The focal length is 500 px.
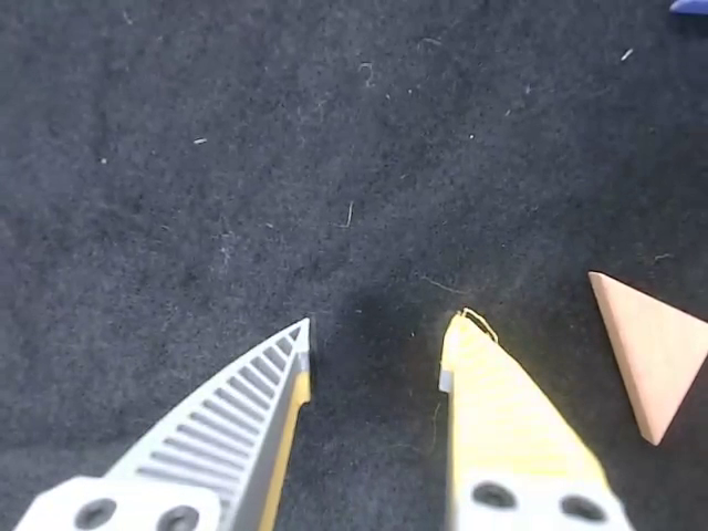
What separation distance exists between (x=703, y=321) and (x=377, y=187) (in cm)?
9.8

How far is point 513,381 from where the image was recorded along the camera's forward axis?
0.10 m

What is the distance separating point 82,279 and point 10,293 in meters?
0.02

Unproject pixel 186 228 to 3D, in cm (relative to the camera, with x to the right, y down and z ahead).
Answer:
(-4.8, -1.1, 14.3)

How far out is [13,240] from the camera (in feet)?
0.48

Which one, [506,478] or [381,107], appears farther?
[381,107]

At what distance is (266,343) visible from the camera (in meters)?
0.12

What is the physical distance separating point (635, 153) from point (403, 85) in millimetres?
67

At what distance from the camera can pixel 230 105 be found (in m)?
0.14

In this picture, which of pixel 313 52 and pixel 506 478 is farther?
pixel 313 52

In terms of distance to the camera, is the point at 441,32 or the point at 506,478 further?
the point at 441,32

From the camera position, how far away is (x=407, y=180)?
0.14 meters

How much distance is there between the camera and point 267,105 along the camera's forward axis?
140 mm

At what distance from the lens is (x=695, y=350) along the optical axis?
0.427ft

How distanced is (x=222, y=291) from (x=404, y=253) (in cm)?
5.3

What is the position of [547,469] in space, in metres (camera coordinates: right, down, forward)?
(0.031, 0.032, 0.080)

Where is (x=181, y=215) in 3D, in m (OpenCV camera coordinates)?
(-0.049, -0.015, 0.143)

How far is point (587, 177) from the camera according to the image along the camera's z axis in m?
0.14

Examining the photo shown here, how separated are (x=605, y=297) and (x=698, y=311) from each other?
0.03 meters

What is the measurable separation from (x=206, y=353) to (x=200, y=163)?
2.15 inches

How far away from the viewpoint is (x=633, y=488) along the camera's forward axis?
143mm
